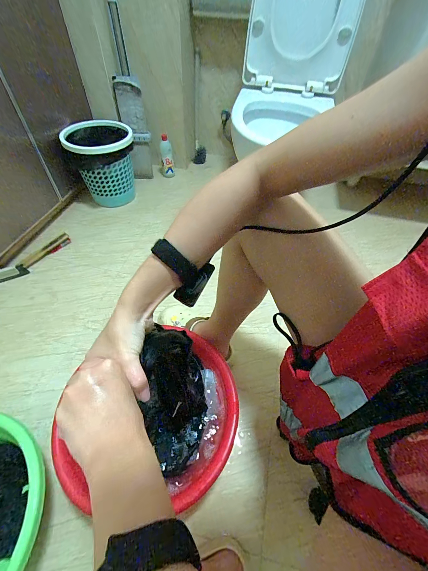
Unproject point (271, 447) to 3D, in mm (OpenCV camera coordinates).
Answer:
(135, 381, 591)

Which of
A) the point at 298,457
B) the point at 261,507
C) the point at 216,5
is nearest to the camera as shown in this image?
the point at 298,457

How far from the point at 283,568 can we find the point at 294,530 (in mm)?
60

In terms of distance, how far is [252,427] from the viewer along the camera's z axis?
618mm

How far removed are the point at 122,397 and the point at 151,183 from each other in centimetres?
118.6

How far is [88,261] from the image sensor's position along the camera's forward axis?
0.920 meters

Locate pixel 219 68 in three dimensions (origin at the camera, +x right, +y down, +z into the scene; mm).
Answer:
(24, -985, 1140)

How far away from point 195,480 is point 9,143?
3.690ft

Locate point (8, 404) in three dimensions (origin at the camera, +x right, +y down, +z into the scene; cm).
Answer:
(-50.0, 28.9, 61.0)

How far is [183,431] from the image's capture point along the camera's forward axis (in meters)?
0.527

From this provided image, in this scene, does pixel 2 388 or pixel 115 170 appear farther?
pixel 115 170

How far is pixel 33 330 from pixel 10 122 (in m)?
0.652

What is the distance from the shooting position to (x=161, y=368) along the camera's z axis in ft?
1.896

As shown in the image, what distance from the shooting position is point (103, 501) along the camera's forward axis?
0.174m

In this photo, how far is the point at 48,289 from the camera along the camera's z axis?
83.9 cm

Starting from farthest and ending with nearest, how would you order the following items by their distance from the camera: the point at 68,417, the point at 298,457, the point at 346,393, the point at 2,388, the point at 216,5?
the point at 216,5 → the point at 2,388 → the point at 298,457 → the point at 346,393 → the point at 68,417

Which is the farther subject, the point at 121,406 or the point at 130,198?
the point at 130,198

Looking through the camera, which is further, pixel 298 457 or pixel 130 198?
pixel 130 198

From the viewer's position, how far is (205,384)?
58.6 cm

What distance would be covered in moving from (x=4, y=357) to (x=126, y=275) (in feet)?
1.342

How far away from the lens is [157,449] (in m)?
0.505

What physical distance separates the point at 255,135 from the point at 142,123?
52.6cm

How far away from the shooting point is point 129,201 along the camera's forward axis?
115.8 centimetres
